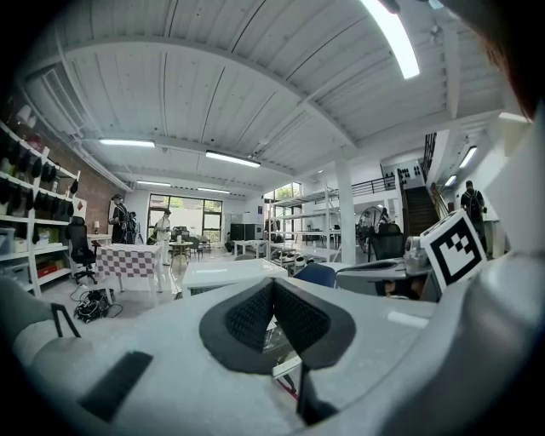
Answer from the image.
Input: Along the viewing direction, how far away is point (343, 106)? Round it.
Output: 1.5m
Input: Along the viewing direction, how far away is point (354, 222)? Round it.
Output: 2.4m
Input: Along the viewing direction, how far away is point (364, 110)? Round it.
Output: 1.5m
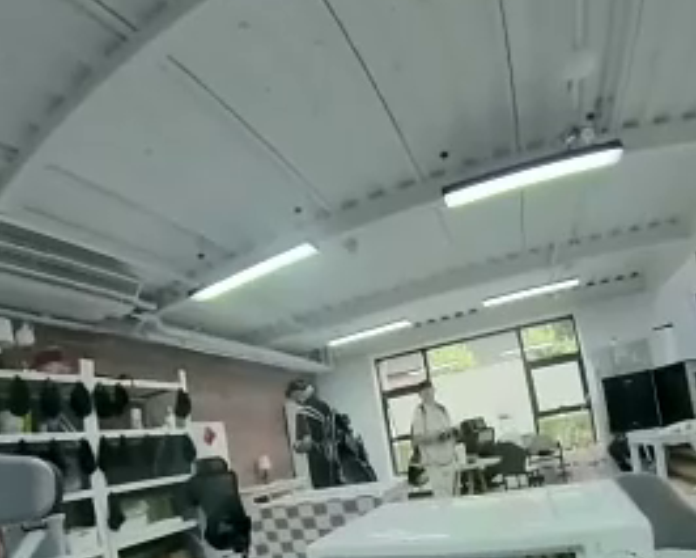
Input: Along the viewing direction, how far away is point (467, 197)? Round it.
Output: 2.7m
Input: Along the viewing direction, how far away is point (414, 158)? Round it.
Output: 2.9m
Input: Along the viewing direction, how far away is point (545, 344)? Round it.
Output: 4.7m
